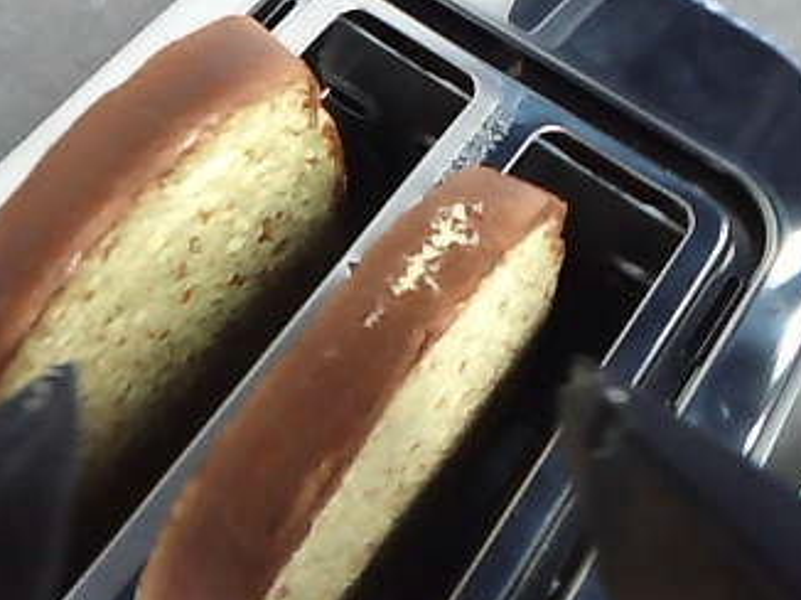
**Question:** What tool-frame translation puts the tip on the toaster? Tell me briefly.
**Answer:** Head 3.3 centimeters right, 1.5 centimeters up and 12.7 centimeters forward.

**Question:** Along the tool's pointing axis, how far past the tip is the bread located at (335, 443)? Tell me briefly.
**Answer:** Roughly 1.4 centimeters.

**Question:** What would it take, sideways and vertically, for the arm to point at the bread located at (335, 443)? Tell me briefly.
**Answer:** 0.2 centimeters right and 1.6 centimeters down, roughly.

